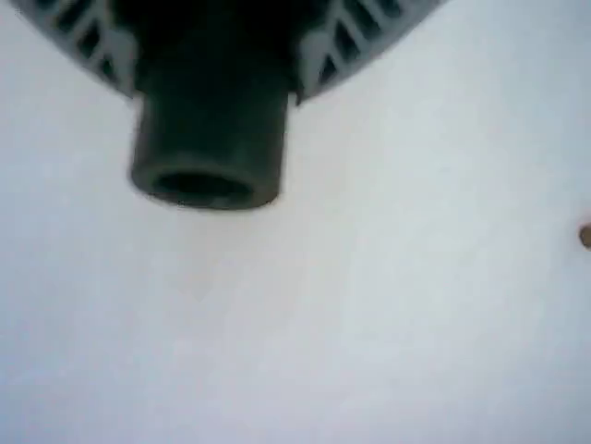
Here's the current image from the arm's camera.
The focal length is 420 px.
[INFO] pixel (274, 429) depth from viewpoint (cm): 24.2
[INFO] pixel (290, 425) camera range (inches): 9.4
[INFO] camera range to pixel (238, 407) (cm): 25.2
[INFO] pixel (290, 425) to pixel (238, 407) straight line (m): 0.034
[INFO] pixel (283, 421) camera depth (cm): 24.2
